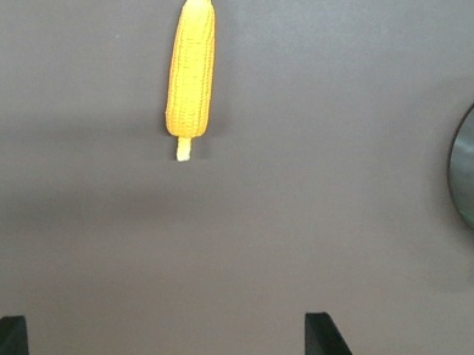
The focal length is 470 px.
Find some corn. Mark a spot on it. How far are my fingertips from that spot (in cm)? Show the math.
Where the fingertips would meet: at (168, 320), depth ~ 16.4 cm
Corn: at (189, 73), depth ~ 52.0 cm
Forward = object depth - fingertip depth = 52.0 - 16.4 = 35.6 cm
Right of the fingertips ~ 0.0 cm
Down from the fingertips ~ -14.3 cm
Total distance = sqrt(forward**2 + right**2 + down**2) = sqrt(35.6**2 + 0.0**2 + (-14.3)**2) = 38.4 cm
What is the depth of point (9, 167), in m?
0.598
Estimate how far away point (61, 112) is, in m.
0.583
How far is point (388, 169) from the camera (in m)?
0.577
